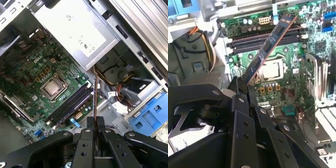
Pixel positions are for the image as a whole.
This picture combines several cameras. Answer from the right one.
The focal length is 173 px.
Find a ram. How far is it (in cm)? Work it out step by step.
Pixel: (269, 49)
Edges: (244, 80), (290, 14)
Size in pixels = sqrt((290 - 244)**2 + (80 - 14)**2) = 80 px
True size ~ 6.9 cm
Distance from the camera = focal length * true size / size in pixels = 173 * 6.9 / 80 = 14.9 cm
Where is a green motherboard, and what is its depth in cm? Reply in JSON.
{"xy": [306, 53], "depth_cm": 34.5}
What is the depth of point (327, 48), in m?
0.361
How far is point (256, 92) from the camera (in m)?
0.413
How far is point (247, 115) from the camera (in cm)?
11.0
